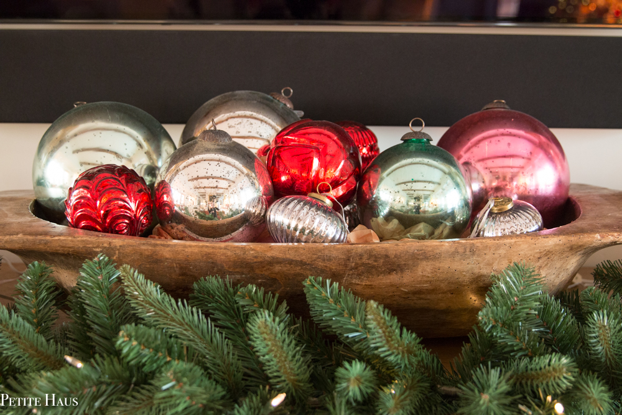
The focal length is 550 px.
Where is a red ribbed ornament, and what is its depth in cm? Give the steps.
Location: (314, 160)
Opposite edges: (268, 152), (360, 168)
Size in the image = √((360 − 268)² + (168 − 152)²) = 93 px
True size ≈ 9.0 cm
Distance = focal length × true size / size in the image = 550 × 9.0 / 93 = 53.2 cm
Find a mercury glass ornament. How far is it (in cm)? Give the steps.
Location: (97, 148)
Opposite edges: (32, 170), (162, 125)
Size in the image = √((162 − 32)² + (170 − 125)²) = 138 px
True size ≈ 14.2 cm
Distance = focal length × true size / size in the image = 550 × 14.2 / 138 = 56.6 cm
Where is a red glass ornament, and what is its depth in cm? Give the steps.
Location: (511, 160)
Opposite edges: (458, 121), (566, 198)
Size in the image = √((566 − 458)² + (198 − 121)²) = 133 px
True size ≈ 13.8 cm
Distance = focal length × true size / size in the image = 550 × 13.8 / 133 = 57.1 cm
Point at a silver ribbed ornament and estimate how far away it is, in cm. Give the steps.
Location: (305, 220)
Opposite edges: (265, 215), (346, 226)
Size in the image = √((346 − 265)² + (226 − 215)²) = 82 px
True size ≈ 6.9 cm
Distance = focal length × true size / size in the image = 550 × 6.9 / 82 = 46.3 cm
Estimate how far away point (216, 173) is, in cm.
47.9
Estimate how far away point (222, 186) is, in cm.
47.6
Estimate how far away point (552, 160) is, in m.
0.566
